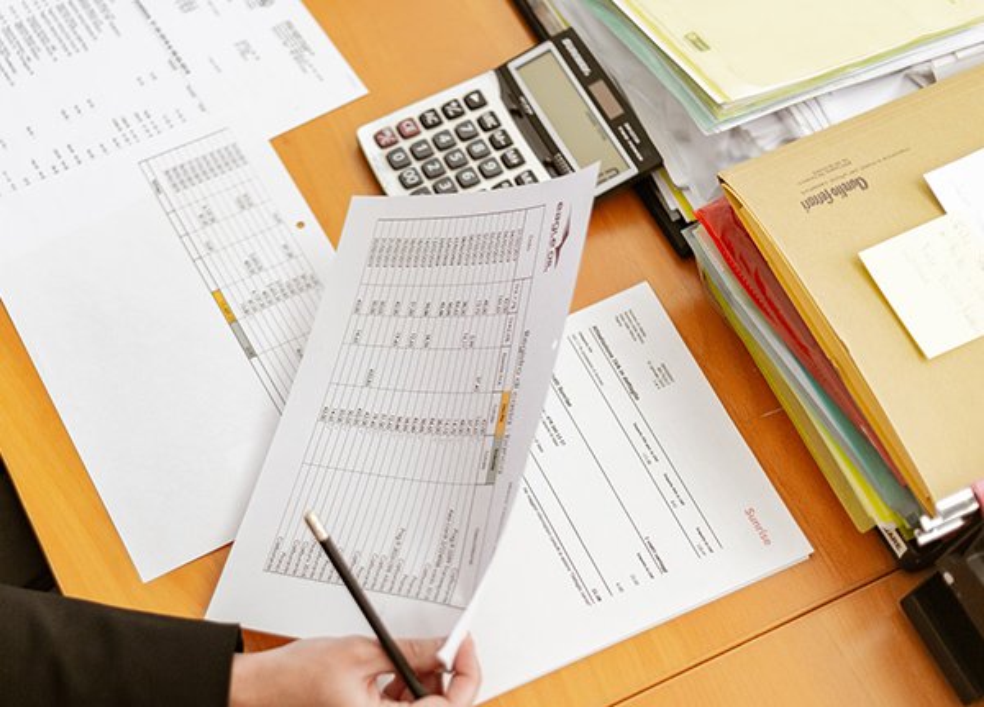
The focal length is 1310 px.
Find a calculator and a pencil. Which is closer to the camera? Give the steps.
Calculator: at (512, 128), depth ≈ 93.0 cm
Pencil: at (366, 607), depth ≈ 74.6 cm
Depths: 74.6 < 93.0
Closer: pencil
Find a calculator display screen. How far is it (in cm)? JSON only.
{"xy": [571, 115], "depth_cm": 93.2}
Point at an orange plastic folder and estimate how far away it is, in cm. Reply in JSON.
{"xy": [781, 310], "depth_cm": 83.7}
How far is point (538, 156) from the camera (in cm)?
92.3
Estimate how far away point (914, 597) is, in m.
0.815
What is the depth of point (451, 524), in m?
0.780
